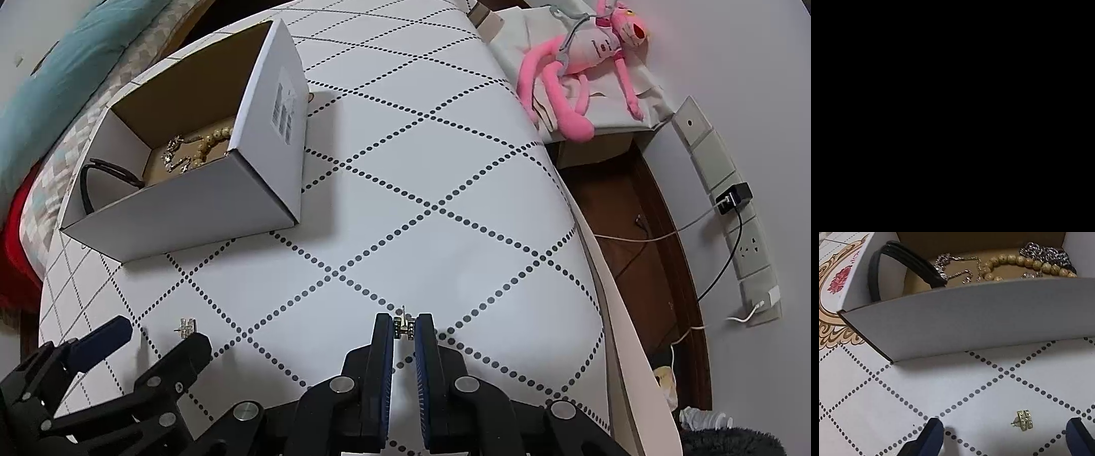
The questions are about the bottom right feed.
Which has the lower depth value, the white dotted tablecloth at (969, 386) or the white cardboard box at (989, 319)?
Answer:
the white cardboard box
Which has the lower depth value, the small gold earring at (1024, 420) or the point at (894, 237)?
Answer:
the small gold earring at (1024, 420)
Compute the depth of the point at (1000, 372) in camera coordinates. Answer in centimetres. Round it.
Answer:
14 centimetres
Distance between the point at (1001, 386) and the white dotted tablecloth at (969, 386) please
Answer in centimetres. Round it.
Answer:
2 centimetres
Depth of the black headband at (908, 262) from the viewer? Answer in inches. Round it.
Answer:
5 inches
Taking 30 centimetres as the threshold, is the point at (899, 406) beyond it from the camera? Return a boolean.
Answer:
false
